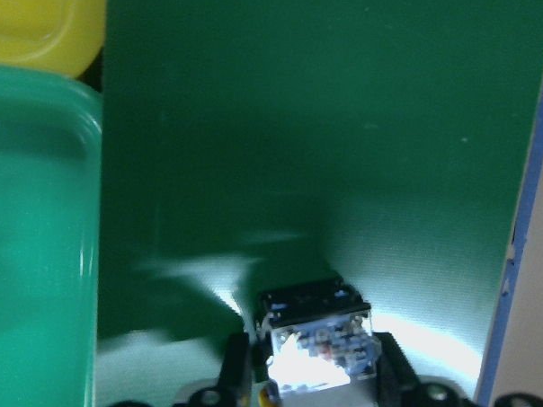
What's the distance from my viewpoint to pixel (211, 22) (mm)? 128 mm.
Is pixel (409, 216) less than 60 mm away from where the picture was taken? No.
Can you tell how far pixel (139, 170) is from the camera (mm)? 132 mm.
